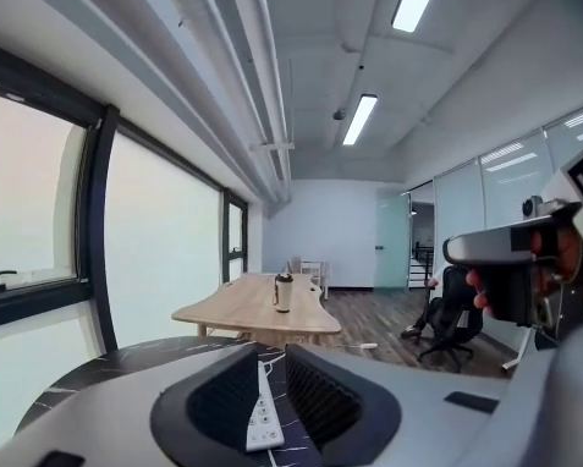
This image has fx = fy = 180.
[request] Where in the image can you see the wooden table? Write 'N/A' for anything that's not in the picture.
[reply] 252,308
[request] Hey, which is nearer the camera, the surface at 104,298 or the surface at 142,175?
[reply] surface at 104,298
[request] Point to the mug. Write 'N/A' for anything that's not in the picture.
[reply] 282,289
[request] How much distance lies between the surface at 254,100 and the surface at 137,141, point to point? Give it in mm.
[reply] 830
